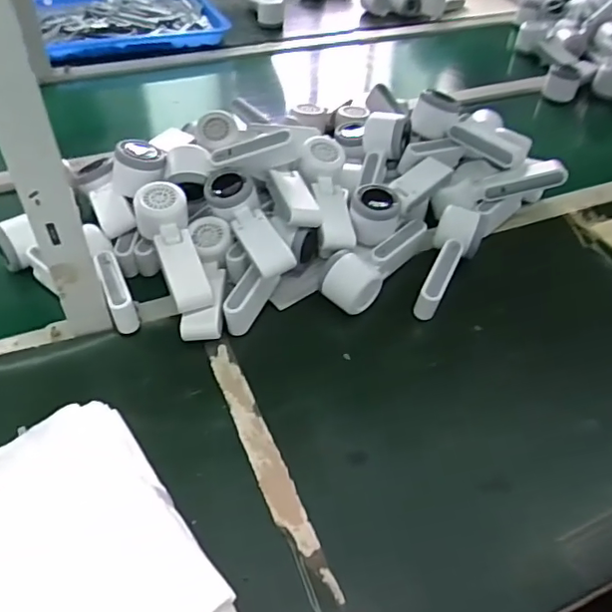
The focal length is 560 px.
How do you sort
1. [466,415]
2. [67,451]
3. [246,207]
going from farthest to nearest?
1. [246,207]
2. [466,415]
3. [67,451]

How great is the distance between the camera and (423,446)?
2.082 ft

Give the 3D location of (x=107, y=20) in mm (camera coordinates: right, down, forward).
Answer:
(-403, -578, 1132)

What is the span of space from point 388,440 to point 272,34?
39.54 inches

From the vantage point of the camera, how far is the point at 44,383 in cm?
53.3

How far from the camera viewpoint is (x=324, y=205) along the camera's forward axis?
0.686m

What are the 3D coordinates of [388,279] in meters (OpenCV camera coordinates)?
(0.095, -0.031, 0.647)

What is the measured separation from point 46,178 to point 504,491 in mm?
512

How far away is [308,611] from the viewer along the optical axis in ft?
1.384

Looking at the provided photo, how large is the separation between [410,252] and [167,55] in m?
0.756

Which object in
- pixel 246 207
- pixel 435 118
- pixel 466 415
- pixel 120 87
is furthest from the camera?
pixel 120 87

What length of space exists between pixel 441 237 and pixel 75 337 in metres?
0.432

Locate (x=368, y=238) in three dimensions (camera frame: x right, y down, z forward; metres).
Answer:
(0.074, -0.080, 0.666)

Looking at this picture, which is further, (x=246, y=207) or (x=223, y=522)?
(x=246, y=207)

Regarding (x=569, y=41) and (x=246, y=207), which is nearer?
(x=246, y=207)

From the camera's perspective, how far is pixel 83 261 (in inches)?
20.52

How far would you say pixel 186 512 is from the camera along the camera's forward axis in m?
0.464

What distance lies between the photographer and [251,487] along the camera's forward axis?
19.16 inches

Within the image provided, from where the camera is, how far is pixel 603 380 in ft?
2.265

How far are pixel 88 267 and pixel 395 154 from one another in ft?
1.380

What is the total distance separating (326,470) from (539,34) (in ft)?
3.229

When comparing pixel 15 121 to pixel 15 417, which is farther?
pixel 15 417

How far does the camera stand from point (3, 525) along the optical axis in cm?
40.8
